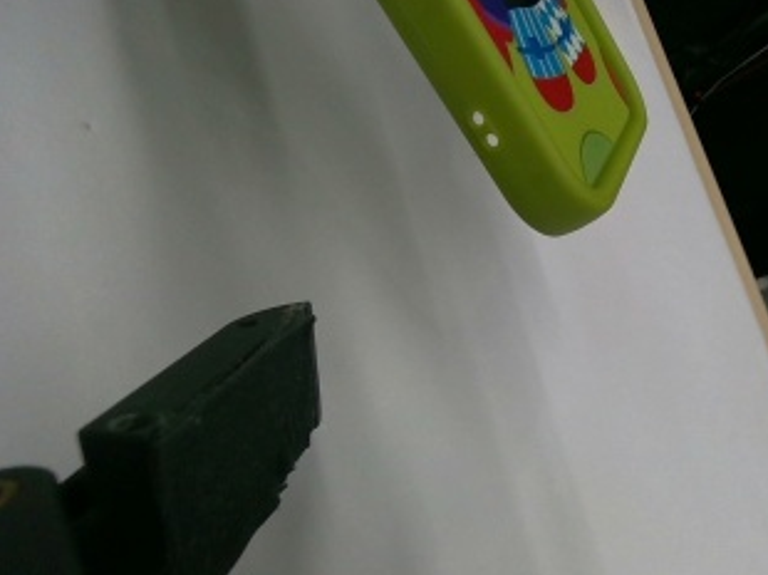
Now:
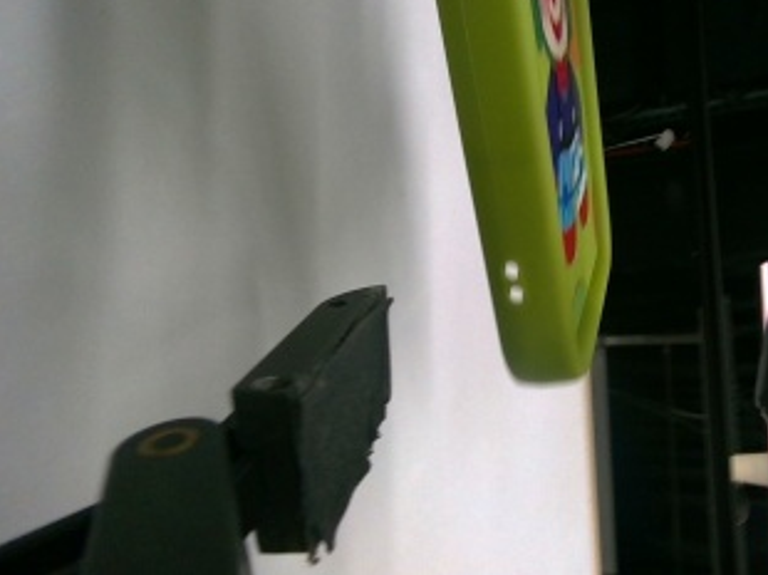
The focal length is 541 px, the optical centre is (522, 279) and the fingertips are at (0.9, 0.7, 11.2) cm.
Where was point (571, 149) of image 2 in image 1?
[537, 7]
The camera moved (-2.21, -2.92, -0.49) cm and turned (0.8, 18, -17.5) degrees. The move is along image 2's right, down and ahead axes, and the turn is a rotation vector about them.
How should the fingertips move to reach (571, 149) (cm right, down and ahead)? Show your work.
Match in image 1: (537, 7)
Lens distortion: small
Without the rotation = (537, 7) rotated by (-0.8, -18, 17.5) degrees = (449, 3)
Disparity in y = 3 - 149 = -146 px
Pixels from centre = 3 - 279 = -276 px
Depth = (focal length * move down - pixels from centre * move ahead) / disparity = (541 * (-2.92) - (-276) * (-0.49)) / (-146) = (-1579.72 - 135.24) / (-146) = -1714.96 / (-146) = 11.7 cm
Right of the camera = (x - centre x) * depth / focal length = (571 - 522) * 11.7 / 541 = 1.1 cm
Down from the camera = (y - centre y) * depth / focal length = (149 - 279) * 11.7 / 541 = -2.8 cm
From the fingertips = (right, down, depth) - fingertips = (1.1, -2.8, 11.7) - (0.9, 0.7, 11.2) = (0.2, -3.5, 0.5) cm
Would the fingertips close on that exact spot? no
